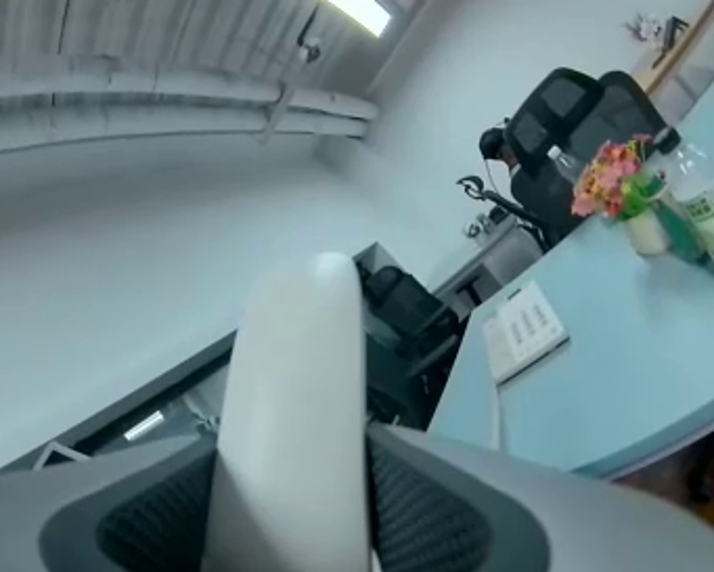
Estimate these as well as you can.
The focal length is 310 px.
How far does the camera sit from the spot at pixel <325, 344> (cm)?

10.4

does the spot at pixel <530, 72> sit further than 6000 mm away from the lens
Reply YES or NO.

NO

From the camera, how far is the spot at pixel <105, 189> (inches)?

60.1

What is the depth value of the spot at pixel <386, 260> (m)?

3.016

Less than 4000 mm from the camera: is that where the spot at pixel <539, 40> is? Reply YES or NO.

YES

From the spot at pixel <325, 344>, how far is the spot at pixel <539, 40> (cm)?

351.7

